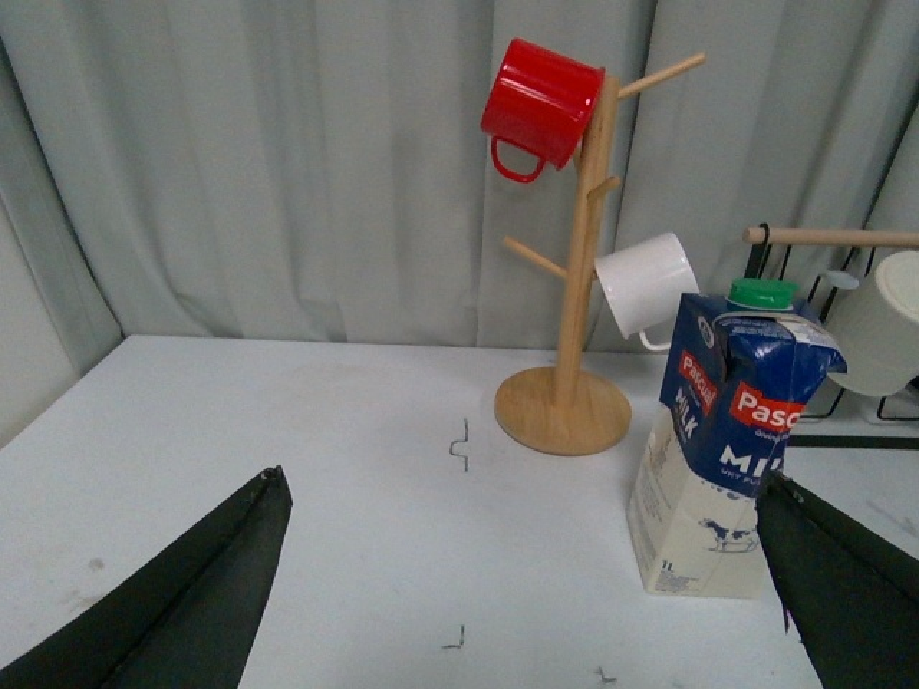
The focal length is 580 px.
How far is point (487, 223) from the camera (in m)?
0.53
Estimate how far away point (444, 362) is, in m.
0.61
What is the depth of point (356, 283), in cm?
58.3
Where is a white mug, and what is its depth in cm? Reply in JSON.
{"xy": [872, 323], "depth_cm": 42.9}
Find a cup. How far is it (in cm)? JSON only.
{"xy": [543, 94], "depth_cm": 36.9}
